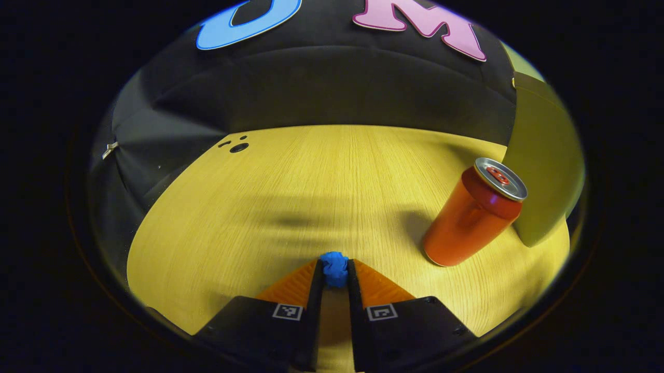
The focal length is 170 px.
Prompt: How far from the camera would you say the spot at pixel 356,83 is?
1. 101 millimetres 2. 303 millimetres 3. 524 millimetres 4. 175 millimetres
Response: 2. 303 millimetres

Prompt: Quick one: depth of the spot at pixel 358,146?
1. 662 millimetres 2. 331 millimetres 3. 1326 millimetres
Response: 2. 331 millimetres

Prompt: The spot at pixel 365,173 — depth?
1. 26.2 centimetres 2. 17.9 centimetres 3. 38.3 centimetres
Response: 1. 26.2 centimetres

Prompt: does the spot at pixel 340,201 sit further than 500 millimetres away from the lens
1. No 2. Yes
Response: 1. No

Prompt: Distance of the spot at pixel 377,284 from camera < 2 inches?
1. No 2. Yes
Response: 1. No

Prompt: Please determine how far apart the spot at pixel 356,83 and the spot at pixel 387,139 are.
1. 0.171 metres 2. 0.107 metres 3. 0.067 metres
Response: 1. 0.171 metres

